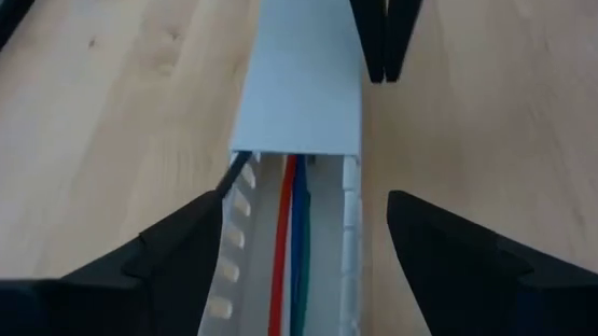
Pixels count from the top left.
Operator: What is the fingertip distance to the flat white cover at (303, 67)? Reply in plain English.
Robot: The flat white cover at (303, 67) is 6 centimetres away.
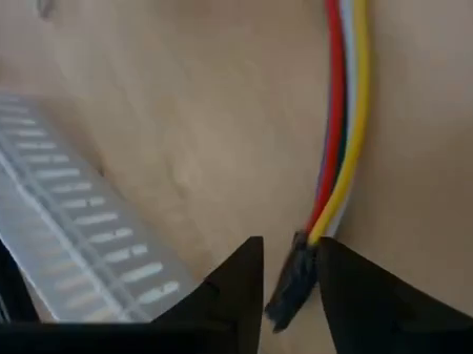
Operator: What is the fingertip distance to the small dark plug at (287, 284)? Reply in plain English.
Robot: The small dark plug at (287, 284) is 4 centimetres away.
